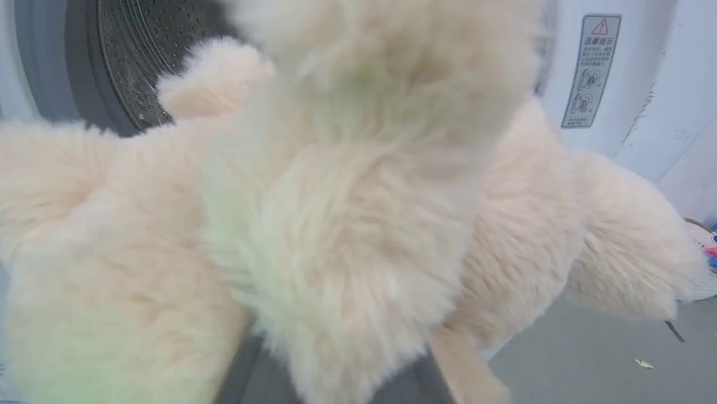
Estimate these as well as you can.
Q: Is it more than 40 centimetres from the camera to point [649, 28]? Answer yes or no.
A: no
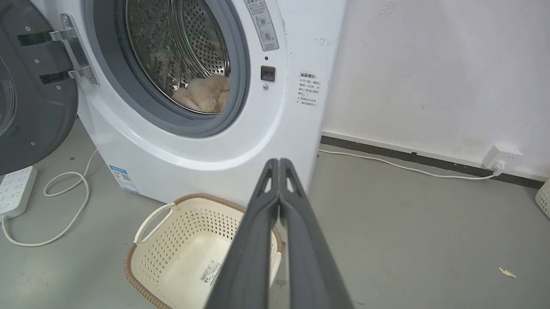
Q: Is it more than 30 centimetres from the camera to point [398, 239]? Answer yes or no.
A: yes
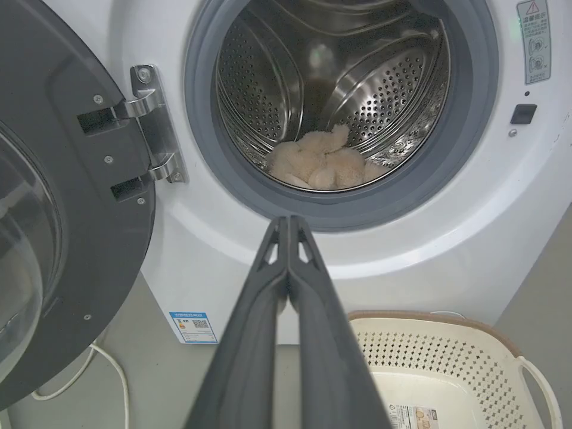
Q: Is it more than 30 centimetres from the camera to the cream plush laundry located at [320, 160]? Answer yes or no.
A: yes
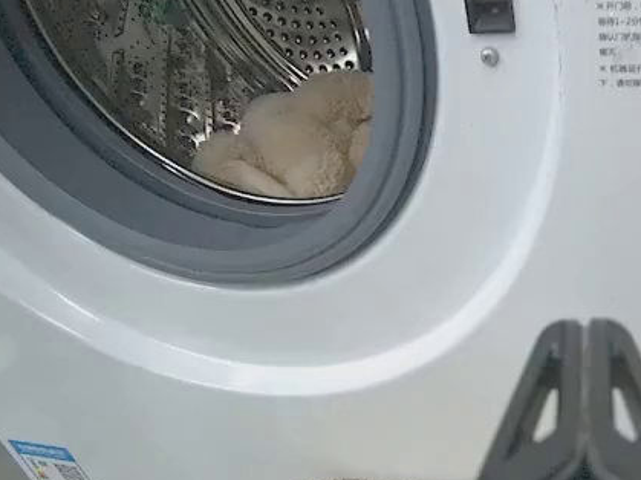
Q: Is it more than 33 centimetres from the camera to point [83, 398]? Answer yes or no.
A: yes
